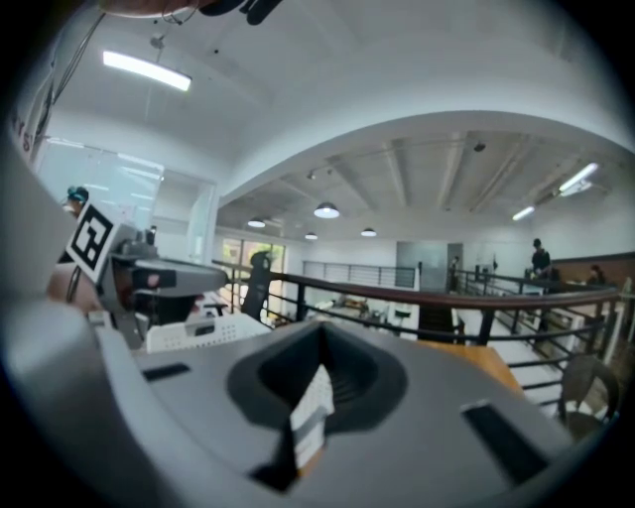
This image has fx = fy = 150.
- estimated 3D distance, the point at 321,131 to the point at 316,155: 23 cm
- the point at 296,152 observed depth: 130 cm
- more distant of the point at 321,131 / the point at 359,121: the point at 321,131
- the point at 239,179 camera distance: 202 cm
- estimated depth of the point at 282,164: 145 cm
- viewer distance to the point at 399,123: 80 cm
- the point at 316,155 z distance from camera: 128 cm
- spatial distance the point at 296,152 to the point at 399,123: 94 cm
